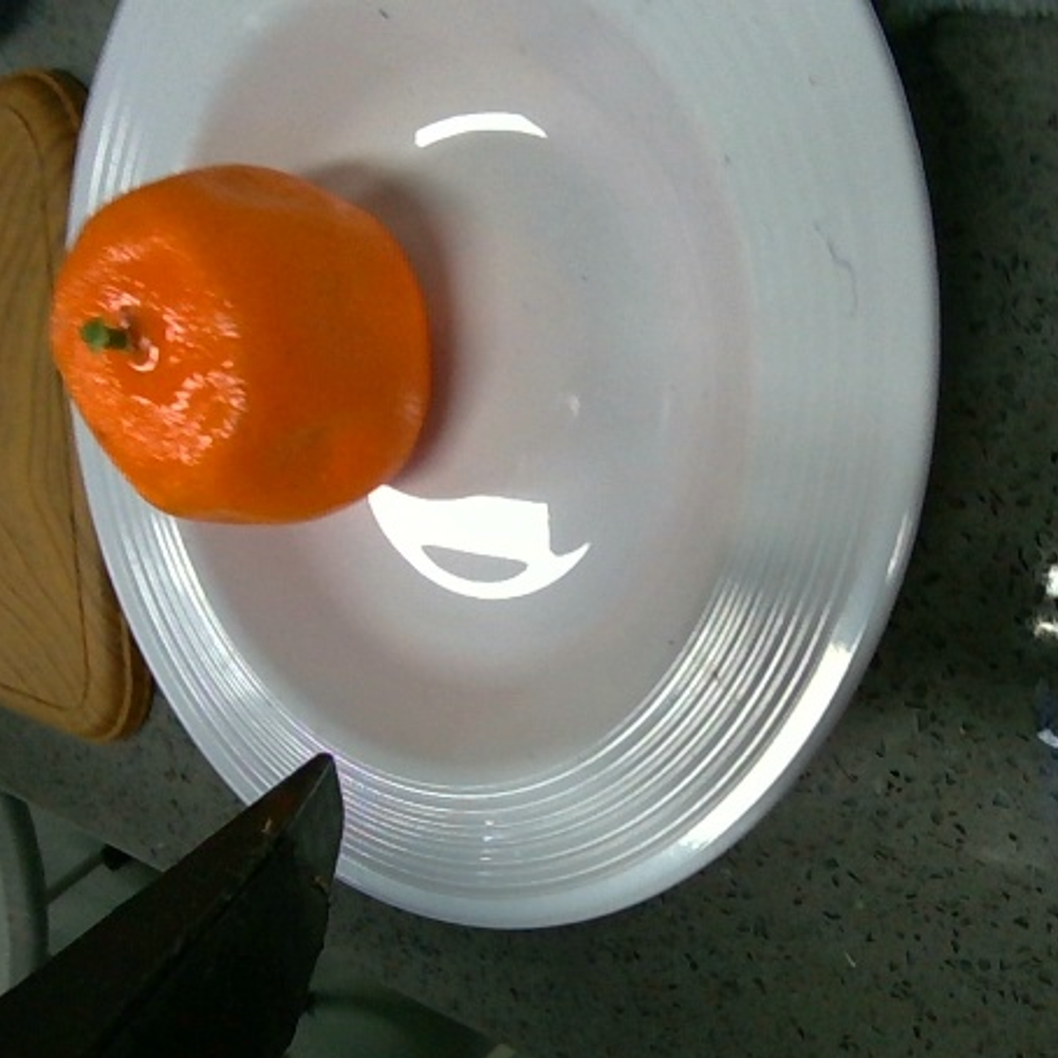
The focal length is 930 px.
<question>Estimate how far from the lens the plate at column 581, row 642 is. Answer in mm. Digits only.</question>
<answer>192</answer>
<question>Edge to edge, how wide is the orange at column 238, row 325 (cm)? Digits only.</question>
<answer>7.1</answer>
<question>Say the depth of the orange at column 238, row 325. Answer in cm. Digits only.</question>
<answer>16.2</answer>
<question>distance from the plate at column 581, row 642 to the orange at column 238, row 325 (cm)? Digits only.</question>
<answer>8.8</answer>
